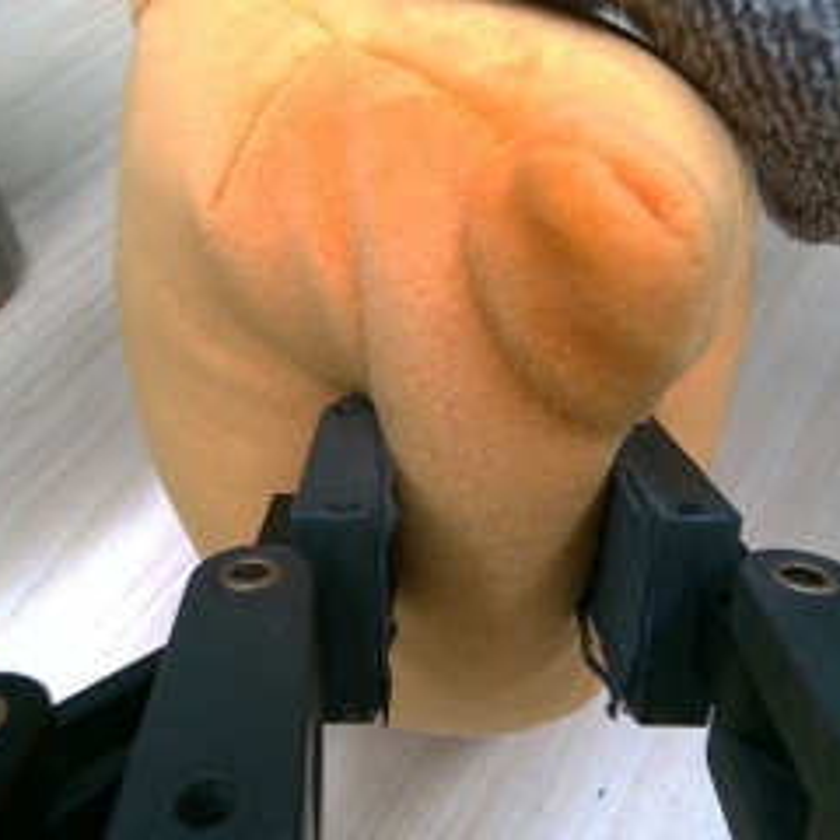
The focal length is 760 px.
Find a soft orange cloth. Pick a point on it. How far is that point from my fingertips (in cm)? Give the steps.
Where the fingertips would meet: pixel (481, 470), depth ~ 11.4 cm
Soft orange cloth: pixel (439, 208), depth ~ 8.0 cm
Forward = object depth - fingertip depth = 8.0 - 11.4 = -3.4 cm
Right of the fingertips ~ -0.7 cm
Down from the fingertips ~ -3.0 cm
Distance = sqrt(forward**2 + right**2 + down**2) = sqrt((-3.4)**2 + (-0.7)**2 + (-3.0)**2) = 4.6 cm
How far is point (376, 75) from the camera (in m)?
0.081
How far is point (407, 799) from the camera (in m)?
0.166
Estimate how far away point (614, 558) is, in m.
0.086
